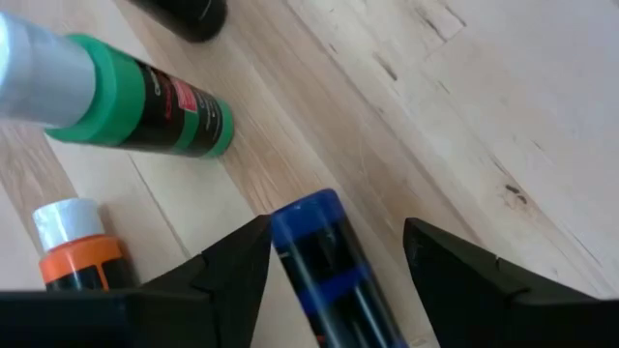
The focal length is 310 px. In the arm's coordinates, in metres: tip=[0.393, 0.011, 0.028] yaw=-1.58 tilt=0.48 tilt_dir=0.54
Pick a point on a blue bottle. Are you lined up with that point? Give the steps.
Blue bottle: at (324, 266)
Going straight down, the gripper lands at: (349, 224)
Offset right in the image ≈ -0.009 m
Offset up in the image ≈ -0.015 m
Image right, in the arm's axes = (cos(yaw), sin(yaw)) = (cos(-1.58), sin(-1.58)) = (-0.009, -1.000)
Image up, in the arm's axes = (-sin(yaw), cos(yaw)) = (1.000, -0.009)
Move = offset right × image right + offset up × image up = -0.009 × (-0.009, -1.000) + (-0.015) × (1.000, -0.009) = (-0.015, 0.009) m
Goal = tip + move = (0.393, 0.011) + (-0.015, 0.009) = (0.378, 0.020) m
Length of the move = √((-0.015)² + 0.009²) = 0.017 m
Lined up (within 0.02 m)? 0.017 < 0.02, so yes
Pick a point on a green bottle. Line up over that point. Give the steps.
Green bottle: at (146, 93)
Going straight down, the gripper lands at: (349, 224)
Offset right in the image ≈ -0.061 m
Offset up in the image ≈ 0.045 m
Image right, in the arm's axes = (cos(yaw), sin(yaw)) = (cos(-1.58), sin(-1.58)) = (-0.009, -1.000)
Image up, in the arm's axes = (-sin(yaw), cos(yaw)) = (1.000, -0.009)
Move = offset right × image right + offset up × image up = -0.061 × (-0.009, -1.000) + 0.045 × (1.000, -0.009) = (0.046, 0.061) m
Goal = tip + move = (0.393, 0.011) + (0.046, 0.061) = (0.439, 0.072) m
Length of the move = √(0.046² + 0.061²) = 0.076 m
Lined up before the move (within 0.02 m)? 0.076 ≥ 0.02, so no
